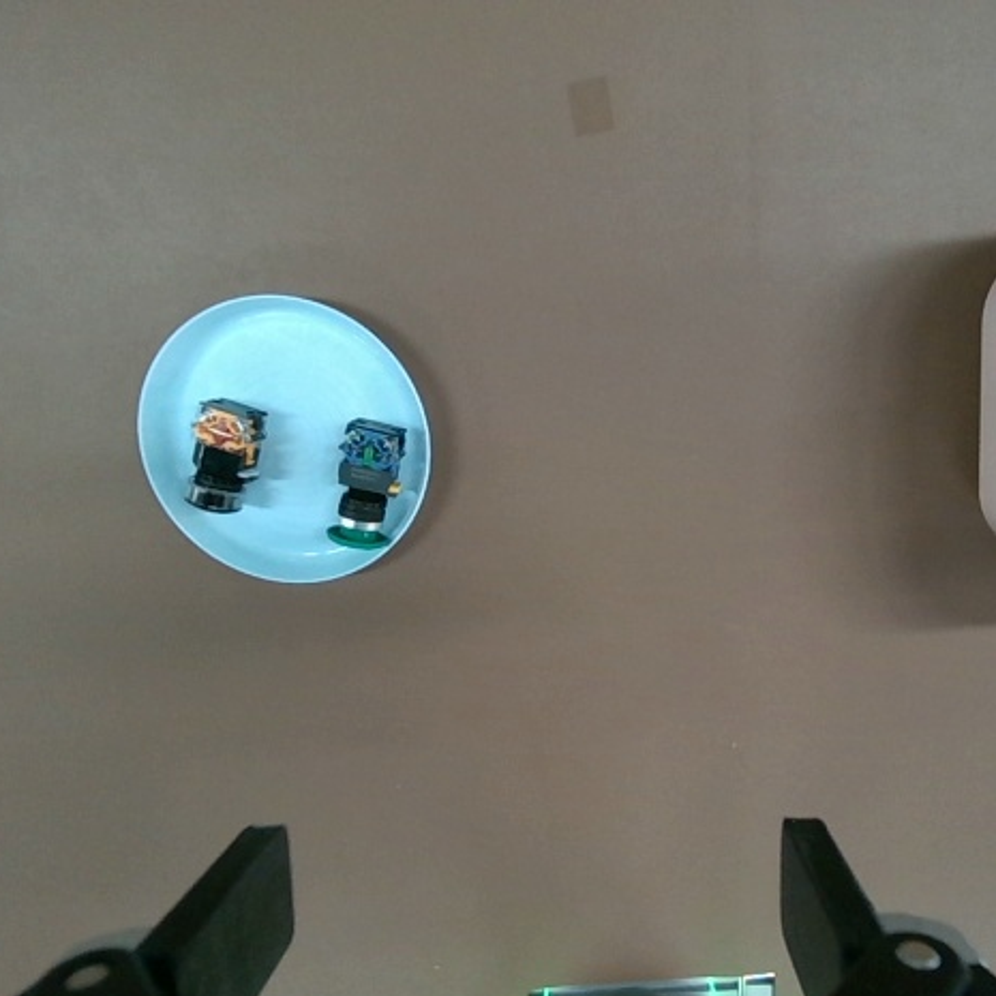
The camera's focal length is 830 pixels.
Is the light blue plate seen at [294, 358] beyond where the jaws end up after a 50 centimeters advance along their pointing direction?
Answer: Nope
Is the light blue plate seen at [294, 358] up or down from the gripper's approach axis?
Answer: It's up.
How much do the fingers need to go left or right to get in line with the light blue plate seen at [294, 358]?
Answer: Just about 17.9 centimeters to the left.
